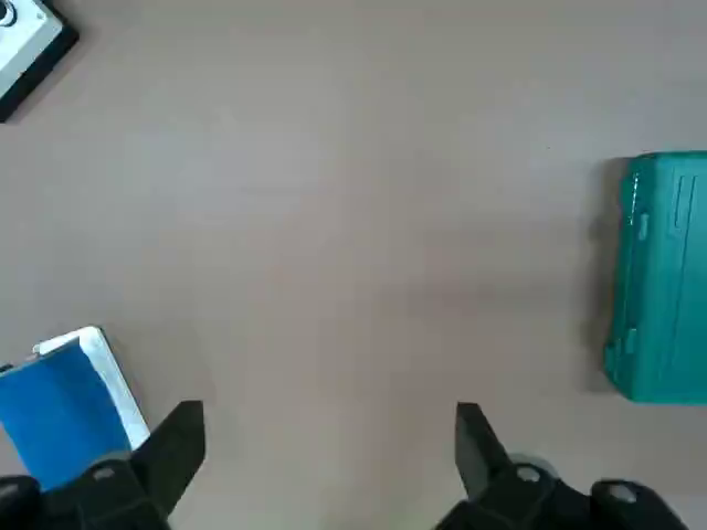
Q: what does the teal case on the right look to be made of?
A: Hard plastic
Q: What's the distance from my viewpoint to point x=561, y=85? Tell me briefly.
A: The camera is separated from point x=561, y=85 by 0.585 m.
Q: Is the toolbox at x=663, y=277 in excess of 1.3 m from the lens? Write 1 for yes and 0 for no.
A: 0
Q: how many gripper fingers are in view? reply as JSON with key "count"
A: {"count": 2}
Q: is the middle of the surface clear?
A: Yes, it's clear
